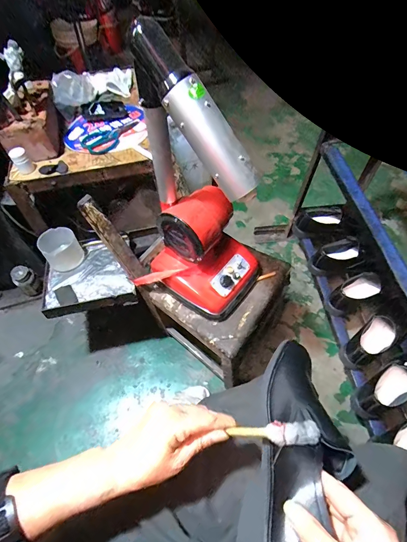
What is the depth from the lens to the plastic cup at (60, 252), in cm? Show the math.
Opposite edges: (48, 229), (73, 269)
Physical size parallel to the image plane: about 12.4 cm
Size in the image = sqrt((73 - 48)^2 + (269 - 229)^2) = 47 px
Focal length: about 310 px
Distance from the camera = focal length * physical size / size in the image = 310 * 12.4 / 47 = 81.8 cm
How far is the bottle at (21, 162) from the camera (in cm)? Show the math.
Opposite edges: (12, 148), (30, 173)
Physical size parallel to the image plane: about 7.0 cm
Size in the image = sqrt((30 - 12)^2 + (173 - 148)^2) = 31 px
Distance from the camera = focal length * physical size / size in the image = 310 * 7.0 / 31 = 70.0 cm
